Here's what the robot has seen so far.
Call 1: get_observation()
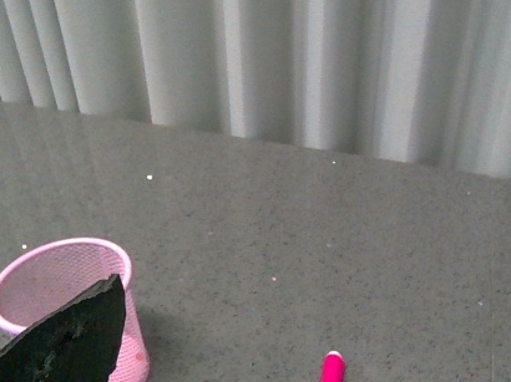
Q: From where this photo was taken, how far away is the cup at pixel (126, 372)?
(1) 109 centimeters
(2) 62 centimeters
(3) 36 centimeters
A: 3
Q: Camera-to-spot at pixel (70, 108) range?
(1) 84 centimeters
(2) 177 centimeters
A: 1
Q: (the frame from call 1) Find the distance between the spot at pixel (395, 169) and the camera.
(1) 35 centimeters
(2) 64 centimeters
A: 2
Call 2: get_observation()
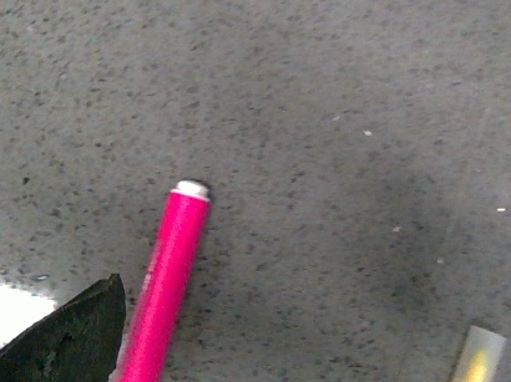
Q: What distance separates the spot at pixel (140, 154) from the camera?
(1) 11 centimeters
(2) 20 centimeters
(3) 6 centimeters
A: 2
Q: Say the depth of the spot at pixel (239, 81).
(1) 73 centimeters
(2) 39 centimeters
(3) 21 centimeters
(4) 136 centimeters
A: 3
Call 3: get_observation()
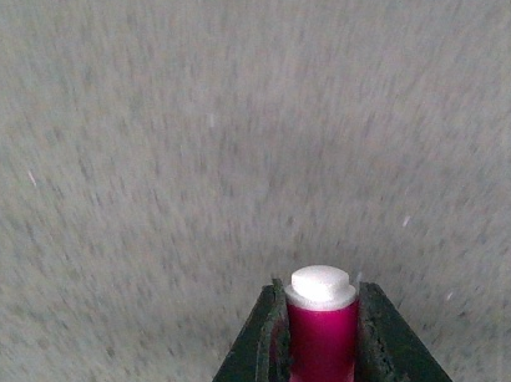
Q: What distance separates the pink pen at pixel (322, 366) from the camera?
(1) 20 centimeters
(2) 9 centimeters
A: 2
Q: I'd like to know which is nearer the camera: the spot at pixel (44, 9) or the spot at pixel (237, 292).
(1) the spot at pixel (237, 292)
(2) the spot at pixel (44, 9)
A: 1
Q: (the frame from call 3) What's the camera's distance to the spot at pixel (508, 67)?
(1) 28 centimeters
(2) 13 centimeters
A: 1
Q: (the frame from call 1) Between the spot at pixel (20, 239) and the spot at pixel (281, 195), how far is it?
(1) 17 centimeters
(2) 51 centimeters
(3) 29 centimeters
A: 3
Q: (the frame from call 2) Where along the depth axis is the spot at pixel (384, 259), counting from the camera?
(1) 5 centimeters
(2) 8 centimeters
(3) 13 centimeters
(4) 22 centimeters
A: 4
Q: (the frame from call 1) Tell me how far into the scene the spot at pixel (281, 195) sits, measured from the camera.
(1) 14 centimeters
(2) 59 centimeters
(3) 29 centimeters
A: 2
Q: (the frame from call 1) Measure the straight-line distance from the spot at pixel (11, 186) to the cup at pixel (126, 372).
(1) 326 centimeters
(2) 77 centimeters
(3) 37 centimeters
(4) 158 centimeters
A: 3
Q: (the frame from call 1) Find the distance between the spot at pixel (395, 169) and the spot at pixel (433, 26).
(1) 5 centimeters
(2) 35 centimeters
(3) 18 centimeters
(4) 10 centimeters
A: 3
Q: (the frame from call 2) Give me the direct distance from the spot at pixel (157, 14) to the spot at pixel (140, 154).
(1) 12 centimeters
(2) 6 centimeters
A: 2
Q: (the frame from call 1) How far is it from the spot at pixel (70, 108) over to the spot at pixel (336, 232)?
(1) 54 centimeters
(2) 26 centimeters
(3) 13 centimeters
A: 1
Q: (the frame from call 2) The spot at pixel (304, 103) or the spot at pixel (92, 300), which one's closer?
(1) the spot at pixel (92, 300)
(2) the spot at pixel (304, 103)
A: 1
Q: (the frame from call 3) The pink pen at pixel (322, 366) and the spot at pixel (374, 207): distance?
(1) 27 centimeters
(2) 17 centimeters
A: 2
